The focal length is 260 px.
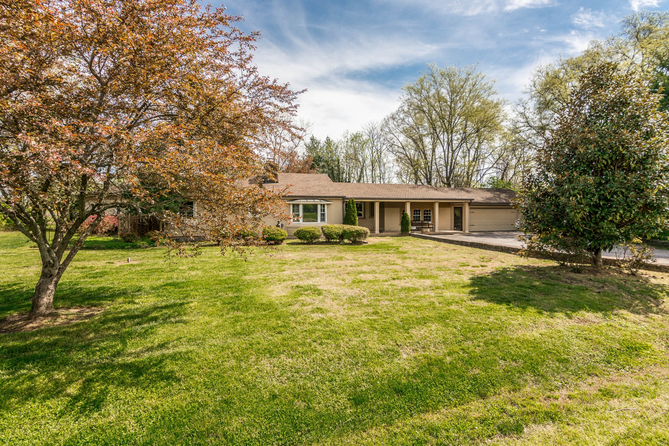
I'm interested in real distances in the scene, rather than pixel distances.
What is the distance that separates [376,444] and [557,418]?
170 cm

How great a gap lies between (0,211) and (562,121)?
11.4 m

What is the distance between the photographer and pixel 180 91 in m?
4.27

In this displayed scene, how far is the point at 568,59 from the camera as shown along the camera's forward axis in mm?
19578

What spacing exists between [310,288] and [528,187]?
6.66m

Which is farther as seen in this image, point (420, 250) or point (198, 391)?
point (420, 250)

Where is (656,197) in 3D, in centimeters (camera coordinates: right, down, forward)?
(697, -55, 564)

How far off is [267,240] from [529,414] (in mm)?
12368

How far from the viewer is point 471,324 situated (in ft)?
13.3

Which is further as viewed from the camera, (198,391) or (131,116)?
(131,116)

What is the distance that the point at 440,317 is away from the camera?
434 cm

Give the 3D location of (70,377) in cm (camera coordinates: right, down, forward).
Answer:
(-295, 172, 291)

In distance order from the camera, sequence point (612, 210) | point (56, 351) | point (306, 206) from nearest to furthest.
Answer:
point (56, 351) → point (612, 210) → point (306, 206)

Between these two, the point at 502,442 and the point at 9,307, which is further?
the point at 9,307

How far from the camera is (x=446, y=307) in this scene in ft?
15.6

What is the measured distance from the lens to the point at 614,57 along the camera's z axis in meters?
18.3

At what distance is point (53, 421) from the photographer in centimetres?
233

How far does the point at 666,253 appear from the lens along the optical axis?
393 inches

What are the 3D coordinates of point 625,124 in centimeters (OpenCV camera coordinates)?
(671, -226, 601)

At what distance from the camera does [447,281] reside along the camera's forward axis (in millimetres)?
6387

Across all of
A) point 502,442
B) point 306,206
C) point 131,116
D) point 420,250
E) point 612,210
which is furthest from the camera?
point 306,206

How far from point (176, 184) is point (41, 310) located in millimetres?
3648

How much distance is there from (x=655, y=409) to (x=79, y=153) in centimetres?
646
